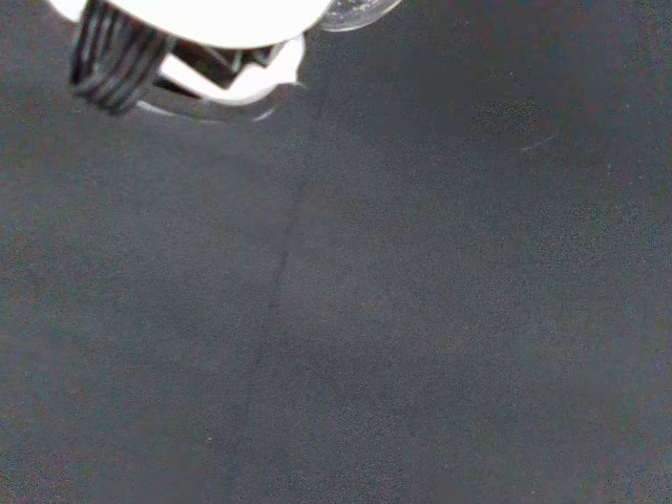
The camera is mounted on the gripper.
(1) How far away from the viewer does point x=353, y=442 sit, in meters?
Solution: 0.26m
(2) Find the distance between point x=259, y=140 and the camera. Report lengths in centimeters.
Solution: 31cm
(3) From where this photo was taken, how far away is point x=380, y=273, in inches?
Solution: 12in
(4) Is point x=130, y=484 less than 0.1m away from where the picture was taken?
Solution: no
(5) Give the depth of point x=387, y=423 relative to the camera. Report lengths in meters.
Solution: 0.27m
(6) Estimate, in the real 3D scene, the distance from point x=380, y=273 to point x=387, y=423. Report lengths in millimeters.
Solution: 68mm
